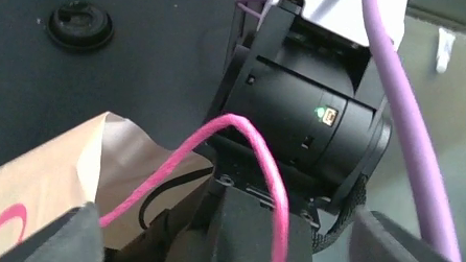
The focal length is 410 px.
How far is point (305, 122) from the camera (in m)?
0.184
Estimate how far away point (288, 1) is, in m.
0.189
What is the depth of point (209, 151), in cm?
19.9
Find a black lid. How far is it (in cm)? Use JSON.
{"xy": [79, 26], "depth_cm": 54.9}
